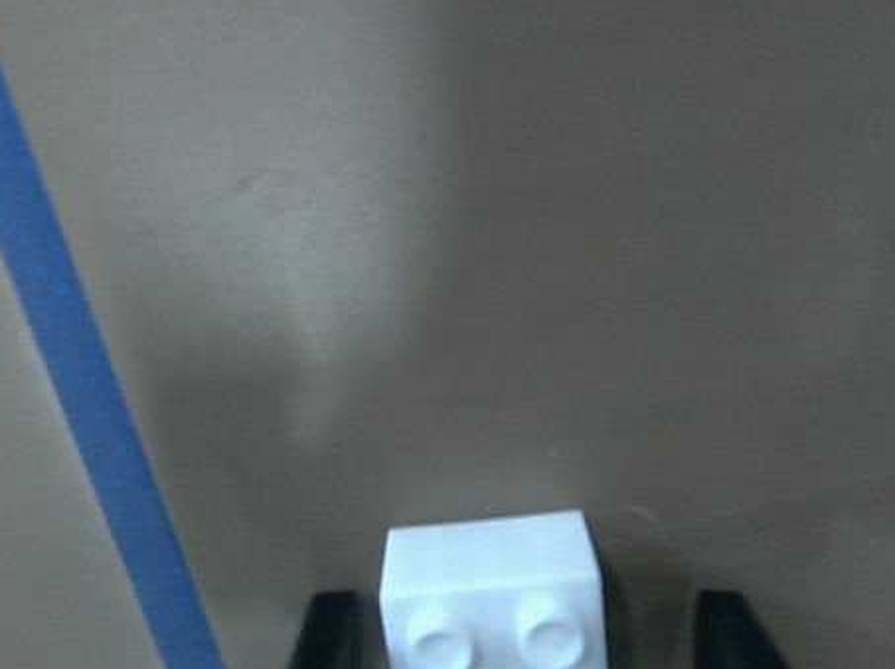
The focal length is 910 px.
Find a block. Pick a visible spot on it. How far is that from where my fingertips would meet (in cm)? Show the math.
Where the fingertips would meet: pixel (534, 629), depth ≈ 16.0 cm
Block: pixel (490, 604), depth ≈ 13.9 cm
Forward = object depth − fingertip depth = 13.9 − 16.0 = -2.1 cm
Right of the fingertips ≈ -0.8 cm
Down from the fingertips ≈ -1.1 cm
Straight-line distance = √(forward² + right² + down²) = √((-2.1)² + (-0.8)² + (-1.1)²) = 2.5 cm
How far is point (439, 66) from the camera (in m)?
0.14
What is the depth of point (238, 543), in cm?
15.6
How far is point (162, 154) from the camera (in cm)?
13.8
